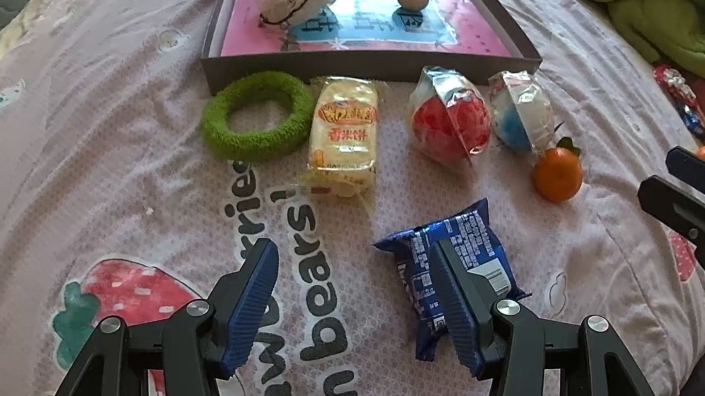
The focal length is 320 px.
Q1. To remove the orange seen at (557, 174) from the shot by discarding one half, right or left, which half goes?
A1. right

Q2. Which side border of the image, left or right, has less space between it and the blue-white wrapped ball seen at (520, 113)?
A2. right

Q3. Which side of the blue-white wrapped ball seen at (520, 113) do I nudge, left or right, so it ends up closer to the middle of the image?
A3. right

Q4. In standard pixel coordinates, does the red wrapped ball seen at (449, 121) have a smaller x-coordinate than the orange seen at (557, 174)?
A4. yes

